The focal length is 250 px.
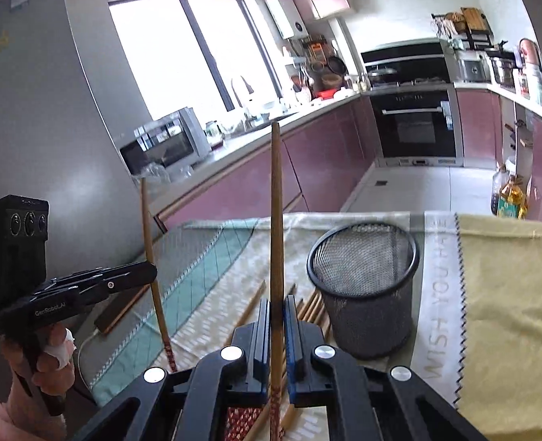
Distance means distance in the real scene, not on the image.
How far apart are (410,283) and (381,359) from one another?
8.3 cm

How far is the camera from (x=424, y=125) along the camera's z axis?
176.8 centimetres

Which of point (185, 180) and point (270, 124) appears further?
point (270, 124)

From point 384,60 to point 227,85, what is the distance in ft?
5.175

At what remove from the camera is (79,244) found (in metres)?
0.453

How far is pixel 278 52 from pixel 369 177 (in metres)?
1.475

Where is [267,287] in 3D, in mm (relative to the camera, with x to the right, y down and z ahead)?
(-5, 89, 321)

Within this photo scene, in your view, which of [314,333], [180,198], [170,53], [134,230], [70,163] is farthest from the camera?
[170,53]

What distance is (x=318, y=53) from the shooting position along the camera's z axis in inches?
87.06

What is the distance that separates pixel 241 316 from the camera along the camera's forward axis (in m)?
0.291

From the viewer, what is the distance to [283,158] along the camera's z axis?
3.807ft

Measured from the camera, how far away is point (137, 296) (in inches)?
16.13

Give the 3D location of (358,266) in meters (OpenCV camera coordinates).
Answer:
(0.074, 0.038, 0.196)

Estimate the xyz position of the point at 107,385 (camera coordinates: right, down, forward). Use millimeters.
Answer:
(-241, 229, 239)

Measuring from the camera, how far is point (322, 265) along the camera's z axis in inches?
7.88

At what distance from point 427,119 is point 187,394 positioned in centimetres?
236.1

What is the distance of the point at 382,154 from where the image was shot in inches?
85.73

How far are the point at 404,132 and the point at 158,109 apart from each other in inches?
78.70

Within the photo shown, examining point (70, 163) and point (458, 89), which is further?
point (458, 89)

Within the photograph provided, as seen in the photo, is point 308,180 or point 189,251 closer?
point 189,251

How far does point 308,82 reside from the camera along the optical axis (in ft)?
7.016

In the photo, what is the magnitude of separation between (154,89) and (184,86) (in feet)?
0.773

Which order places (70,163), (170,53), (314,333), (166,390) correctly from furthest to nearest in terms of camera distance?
(170,53) > (70,163) > (314,333) > (166,390)
